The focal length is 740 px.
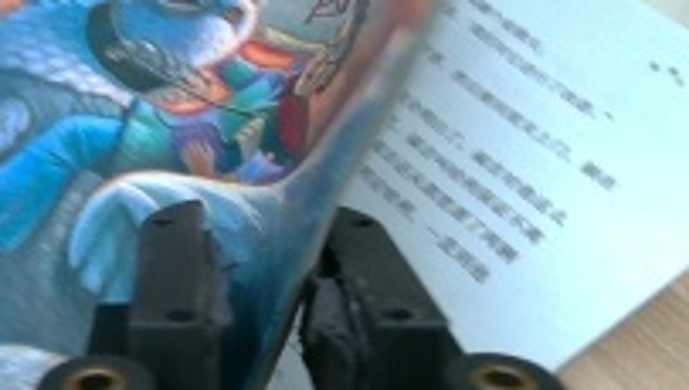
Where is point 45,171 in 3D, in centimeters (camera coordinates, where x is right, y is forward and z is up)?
(-5.9, 13.8, 0.5)

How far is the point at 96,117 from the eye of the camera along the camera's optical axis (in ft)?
0.482

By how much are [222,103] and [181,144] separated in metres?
0.014

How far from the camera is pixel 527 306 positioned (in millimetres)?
149

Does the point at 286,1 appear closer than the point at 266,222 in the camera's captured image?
No

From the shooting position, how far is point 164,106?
0.151m

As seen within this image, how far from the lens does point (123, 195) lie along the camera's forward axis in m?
0.137

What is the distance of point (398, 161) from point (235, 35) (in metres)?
0.046

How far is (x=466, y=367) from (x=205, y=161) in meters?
0.084

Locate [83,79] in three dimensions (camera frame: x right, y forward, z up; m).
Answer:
(-0.056, 0.152, 0.025)

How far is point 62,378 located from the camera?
0.067m

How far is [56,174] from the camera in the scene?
0.137 metres

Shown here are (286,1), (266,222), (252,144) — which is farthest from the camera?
(286,1)

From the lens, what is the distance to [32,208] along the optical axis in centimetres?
13.2

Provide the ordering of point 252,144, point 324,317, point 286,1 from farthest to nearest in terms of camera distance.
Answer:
point 286,1
point 252,144
point 324,317

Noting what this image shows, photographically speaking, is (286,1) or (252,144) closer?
(252,144)

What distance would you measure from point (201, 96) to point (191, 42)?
1.7 centimetres

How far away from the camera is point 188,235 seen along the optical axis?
0.095 metres

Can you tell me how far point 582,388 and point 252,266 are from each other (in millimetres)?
106

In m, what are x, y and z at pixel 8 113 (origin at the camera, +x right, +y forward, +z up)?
(-0.069, 0.144, 0.017)

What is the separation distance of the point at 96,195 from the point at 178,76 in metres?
0.034

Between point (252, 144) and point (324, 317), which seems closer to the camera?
point (324, 317)

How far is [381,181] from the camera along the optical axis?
16.9cm
